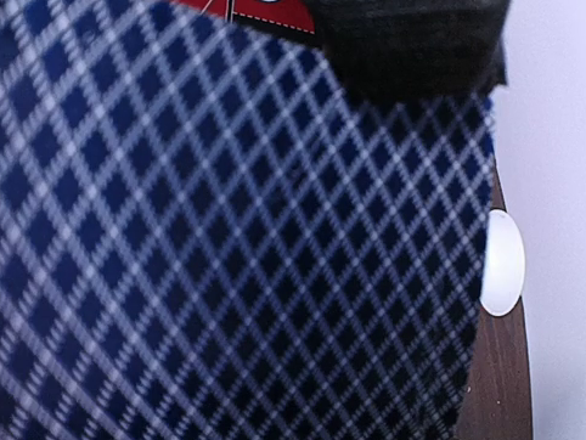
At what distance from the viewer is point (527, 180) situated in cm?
50.5

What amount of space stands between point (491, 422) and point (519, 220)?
28.4 cm

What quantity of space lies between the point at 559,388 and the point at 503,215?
0.32 m

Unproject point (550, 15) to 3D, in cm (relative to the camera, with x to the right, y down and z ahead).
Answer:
(33.6, -25.7, 41.6)

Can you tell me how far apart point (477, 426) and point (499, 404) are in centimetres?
5.6

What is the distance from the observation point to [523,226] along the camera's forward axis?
521 millimetres

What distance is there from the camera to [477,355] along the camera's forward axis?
466 millimetres

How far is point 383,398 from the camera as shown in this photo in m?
0.05

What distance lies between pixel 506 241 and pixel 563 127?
0.17 m

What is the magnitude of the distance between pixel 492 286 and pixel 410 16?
46.8 centimetres

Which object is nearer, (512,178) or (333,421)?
(333,421)

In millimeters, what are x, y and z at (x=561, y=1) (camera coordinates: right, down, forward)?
(346, -270, 397)

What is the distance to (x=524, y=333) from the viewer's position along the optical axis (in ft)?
1.76

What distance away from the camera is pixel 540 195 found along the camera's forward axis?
0.49m

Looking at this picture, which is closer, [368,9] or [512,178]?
[368,9]

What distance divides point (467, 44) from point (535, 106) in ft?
1.78

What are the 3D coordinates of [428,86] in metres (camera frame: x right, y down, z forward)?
(0.016, -0.015, 0.045)

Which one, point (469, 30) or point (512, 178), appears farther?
point (512, 178)

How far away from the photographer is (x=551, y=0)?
16.04 inches

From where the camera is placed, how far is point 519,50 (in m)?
0.47

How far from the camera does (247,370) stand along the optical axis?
0.04m
